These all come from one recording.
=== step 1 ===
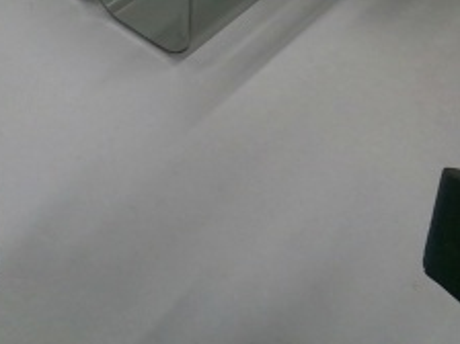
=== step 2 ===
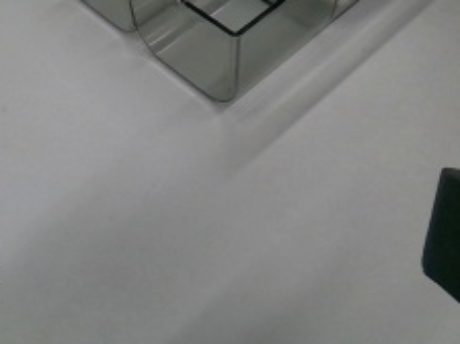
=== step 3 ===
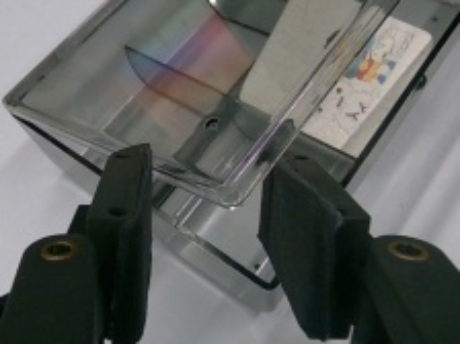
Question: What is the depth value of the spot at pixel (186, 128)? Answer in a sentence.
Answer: The image puts the spot at pixel (186, 128) at a depth of 0.21m.

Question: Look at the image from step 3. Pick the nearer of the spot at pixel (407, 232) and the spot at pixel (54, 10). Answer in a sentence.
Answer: Measured from the camera, the closer of the spot at pixel (407, 232) and the spot at pixel (54, 10) is the spot at pixel (407, 232).

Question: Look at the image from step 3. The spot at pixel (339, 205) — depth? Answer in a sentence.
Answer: The camera sees the spot at pixel (339, 205) at a depth of 0.08m.

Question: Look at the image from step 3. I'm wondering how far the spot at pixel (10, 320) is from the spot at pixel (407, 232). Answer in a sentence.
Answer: In the real scene, the spot at pixel (407, 232) and the spot at pixel (10, 320) are separated by 0.16m, point to point.

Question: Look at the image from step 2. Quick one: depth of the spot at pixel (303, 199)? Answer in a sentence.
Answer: The spot at pixel (303, 199) is at a depth of 0.17m.

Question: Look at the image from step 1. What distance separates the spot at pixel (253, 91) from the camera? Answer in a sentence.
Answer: From the lens, the spot at pixel (253, 91) is about 0.19m away.

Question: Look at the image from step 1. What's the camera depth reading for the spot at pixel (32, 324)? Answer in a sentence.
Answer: Measured from the camera, the spot at pixel (32, 324) is 0.14m away.

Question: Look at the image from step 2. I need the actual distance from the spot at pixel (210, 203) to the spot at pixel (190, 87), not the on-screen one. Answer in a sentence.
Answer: The estimated distance from the spot at pixel (190, 87) to the spot at pixel (210, 203) is 0.06m.

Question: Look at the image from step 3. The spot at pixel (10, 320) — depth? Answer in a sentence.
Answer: The range from the camera to the spot at pixel (10, 320) is 0.05m.

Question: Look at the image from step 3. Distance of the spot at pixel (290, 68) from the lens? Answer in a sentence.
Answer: Relative to the camera, the spot at pixel (290, 68) sits at a depth of 0.19m.

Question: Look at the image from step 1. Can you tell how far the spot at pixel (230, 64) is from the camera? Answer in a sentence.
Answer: The distance from the camera to the spot at pixel (230, 64) is 0.20m.

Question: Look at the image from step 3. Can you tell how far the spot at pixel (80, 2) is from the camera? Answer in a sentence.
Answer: The distance from the camera to the spot at pixel (80, 2) is 0.27m.

